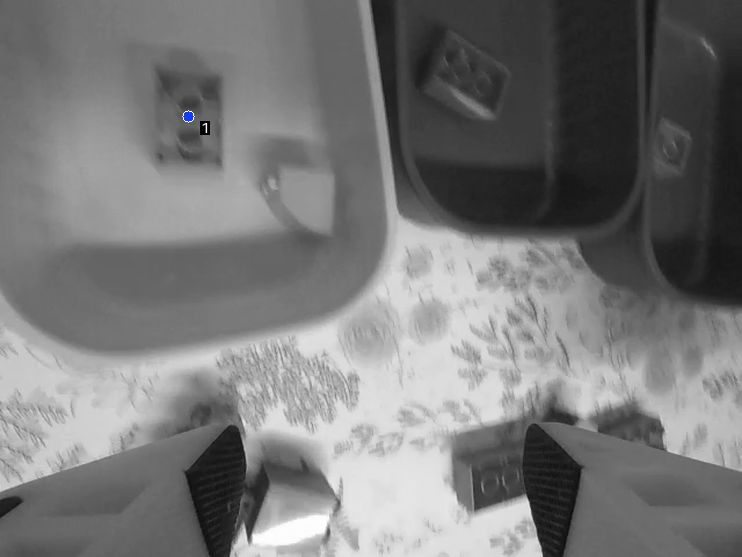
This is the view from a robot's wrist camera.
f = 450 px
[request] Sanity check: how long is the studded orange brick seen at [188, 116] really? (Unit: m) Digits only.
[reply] 0.050
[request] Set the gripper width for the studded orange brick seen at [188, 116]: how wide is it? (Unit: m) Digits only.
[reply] 0.031
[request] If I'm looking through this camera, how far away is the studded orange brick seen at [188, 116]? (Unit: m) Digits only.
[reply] 0.217
